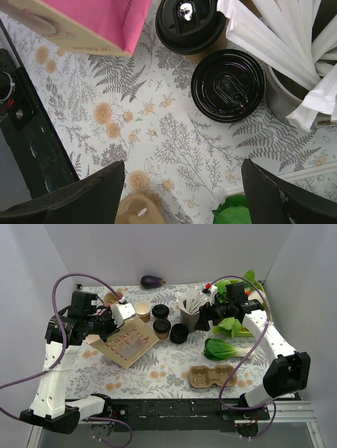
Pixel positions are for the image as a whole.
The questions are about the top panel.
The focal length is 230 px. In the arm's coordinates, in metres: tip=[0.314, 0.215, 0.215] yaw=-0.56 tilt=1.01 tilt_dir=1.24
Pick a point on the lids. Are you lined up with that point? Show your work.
Lids: pixel (191, 22)
Spot straight below the gripper: (230, 162)
Gap right in the image ≈ -0.025 m
Gap up in the image ≈ 0.158 m
Image right, in the arm's axes = (cos(yaw), sin(yaw)) = (cos(-0.56), sin(-0.56)) = (0.847, -0.531)
Image up, in the arm's axes = (-sin(yaw), cos(yaw)) = (0.531, 0.847)
Move = gap right × image right + gap up × image up = -0.025 × (0.847, -0.531) + 0.158 × (0.531, 0.847) = (0.063, 0.147) m
Target = tip + move = (0.314, 0.215) + (0.063, 0.147) = (0.377, 0.362) m
Length of the move = √(0.063² + 0.147²) = 0.160 m
Lined up (within 0.02 m)? 0.160 ≥ 0.02, so no
